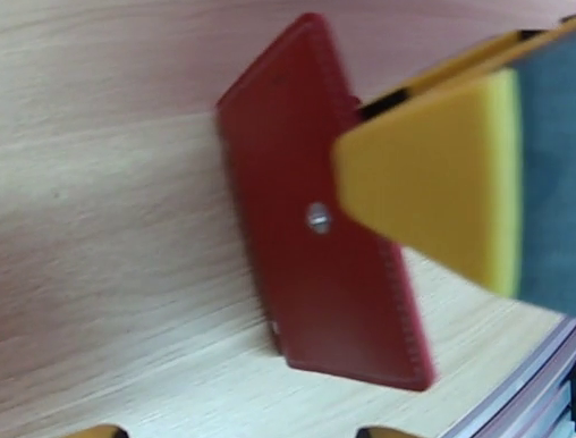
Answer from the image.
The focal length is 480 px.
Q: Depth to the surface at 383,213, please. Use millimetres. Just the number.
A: 87
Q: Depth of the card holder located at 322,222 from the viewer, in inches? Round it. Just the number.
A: 5
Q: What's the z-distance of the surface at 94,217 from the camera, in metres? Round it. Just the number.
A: 0.16
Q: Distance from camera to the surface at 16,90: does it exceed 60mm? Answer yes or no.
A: yes
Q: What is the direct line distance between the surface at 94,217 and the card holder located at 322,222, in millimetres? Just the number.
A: 79
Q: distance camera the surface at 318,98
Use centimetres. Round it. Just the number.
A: 12
